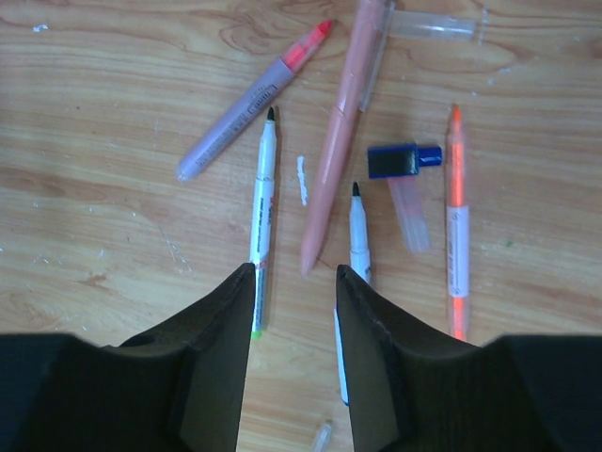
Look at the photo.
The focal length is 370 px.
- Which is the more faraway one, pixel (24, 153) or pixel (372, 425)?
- Pixel (24, 153).
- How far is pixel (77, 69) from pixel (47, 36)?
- ~2.1 centimeters.
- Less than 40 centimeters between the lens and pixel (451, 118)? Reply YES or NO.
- YES.
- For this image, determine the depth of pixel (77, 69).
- ~19.0 centimeters.
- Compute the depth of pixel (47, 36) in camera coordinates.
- ~18.7 centimeters.
